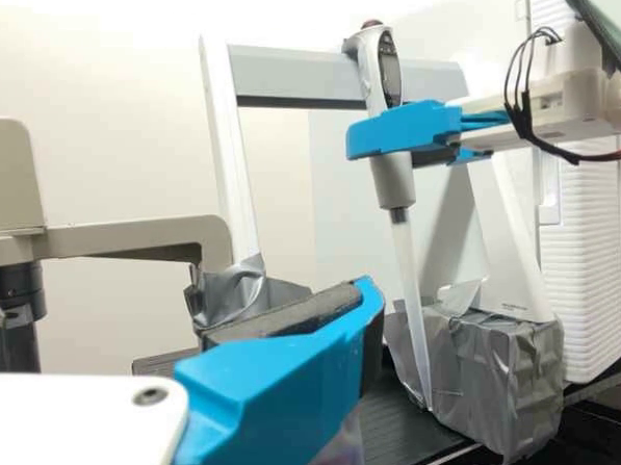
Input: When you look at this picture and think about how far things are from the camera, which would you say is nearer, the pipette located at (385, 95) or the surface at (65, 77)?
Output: The pipette located at (385, 95).
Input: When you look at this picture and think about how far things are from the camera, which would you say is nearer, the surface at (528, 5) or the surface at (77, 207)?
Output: The surface at (528, 5).
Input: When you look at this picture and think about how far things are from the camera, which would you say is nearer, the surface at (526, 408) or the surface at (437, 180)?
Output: The surface at (526, 408).
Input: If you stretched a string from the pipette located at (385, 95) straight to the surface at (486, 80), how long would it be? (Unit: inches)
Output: 6.1 in.
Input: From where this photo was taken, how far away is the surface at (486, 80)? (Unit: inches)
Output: 19.3 in.
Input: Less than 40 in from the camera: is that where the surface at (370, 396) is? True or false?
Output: True.
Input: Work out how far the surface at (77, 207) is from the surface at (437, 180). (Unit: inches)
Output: 32.7 in.
